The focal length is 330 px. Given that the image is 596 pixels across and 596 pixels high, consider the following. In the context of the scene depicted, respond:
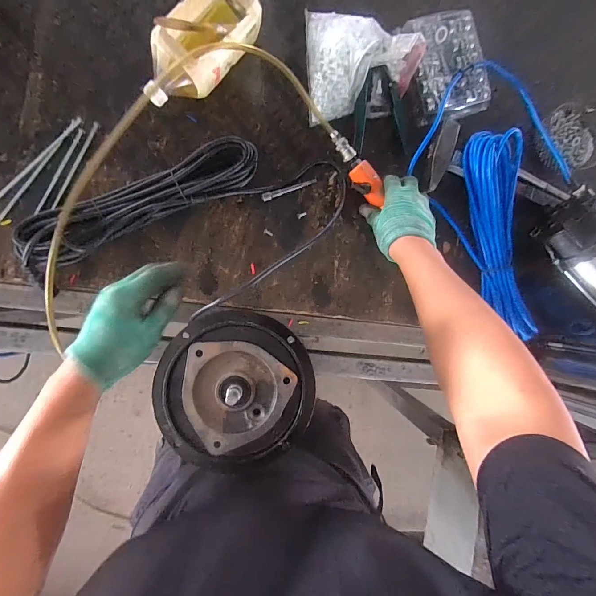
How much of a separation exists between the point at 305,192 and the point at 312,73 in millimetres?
189

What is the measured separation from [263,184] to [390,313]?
1.042 feet

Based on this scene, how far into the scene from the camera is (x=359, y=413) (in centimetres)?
147.4

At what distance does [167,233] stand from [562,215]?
664mm

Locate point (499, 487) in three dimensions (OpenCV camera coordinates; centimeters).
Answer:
(15.3, 14.4, 25.0)

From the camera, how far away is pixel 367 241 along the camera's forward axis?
582mm

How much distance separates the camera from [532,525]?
0.215 m

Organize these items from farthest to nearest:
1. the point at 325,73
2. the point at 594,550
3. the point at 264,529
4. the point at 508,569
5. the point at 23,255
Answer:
the point at 325,73, the point at 23,255, the point at 264,529, the point at 508,569, the point at 594,550

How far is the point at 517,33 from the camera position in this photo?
615 millimetres

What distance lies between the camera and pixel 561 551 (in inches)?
7.82

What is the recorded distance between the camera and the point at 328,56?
514 millimetres

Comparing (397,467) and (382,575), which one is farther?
(397,467)

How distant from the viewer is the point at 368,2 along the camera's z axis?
1.905 feet

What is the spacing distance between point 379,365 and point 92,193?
551 mm

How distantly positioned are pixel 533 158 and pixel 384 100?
324mm

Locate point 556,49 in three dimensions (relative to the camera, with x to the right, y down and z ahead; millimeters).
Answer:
(503, -483, 633)

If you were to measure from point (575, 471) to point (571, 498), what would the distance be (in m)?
0.026

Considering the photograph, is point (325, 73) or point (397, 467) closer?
point (325, 73)

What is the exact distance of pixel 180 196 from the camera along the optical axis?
500 millimetres

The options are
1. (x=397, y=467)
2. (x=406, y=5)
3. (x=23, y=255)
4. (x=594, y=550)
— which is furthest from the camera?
(x=397, y=467)

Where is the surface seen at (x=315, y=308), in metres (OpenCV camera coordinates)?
(0.031, 0.018, 0.572)

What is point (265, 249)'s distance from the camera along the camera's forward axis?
557 mm
